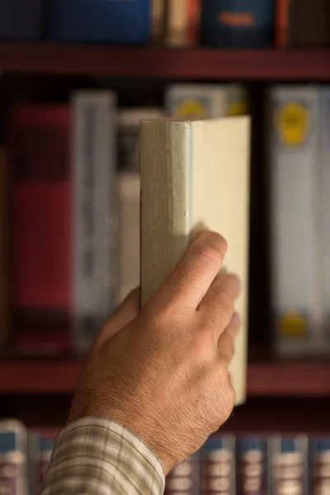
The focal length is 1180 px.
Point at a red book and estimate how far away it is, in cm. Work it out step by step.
Location: (40, 226)
Endpoints: (39, 106), (42, 350)
Size in the image = sqrt((42 - 39)^2 + (350 - 106)^2) = 244 px
Actual size ≈ 24.3 cm
Distance = focal length * actual size / size in the image = 1180 * 24.3 / 244 = 117.5 cm
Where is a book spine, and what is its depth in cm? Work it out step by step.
Location: (294, 220)
Endpoints: (294, 87), (297, 351)
Size in the image = sqrt((297 - 294)^2 + (351 - 87)^2) = 264 px
Actual size ≈ 25.7 cm
Distance = focal length * actual size / size in the image = 1180 * 25.7 / 264 = 114.9 cm
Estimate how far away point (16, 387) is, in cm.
114.2
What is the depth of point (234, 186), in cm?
100.9
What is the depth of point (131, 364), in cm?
87.8
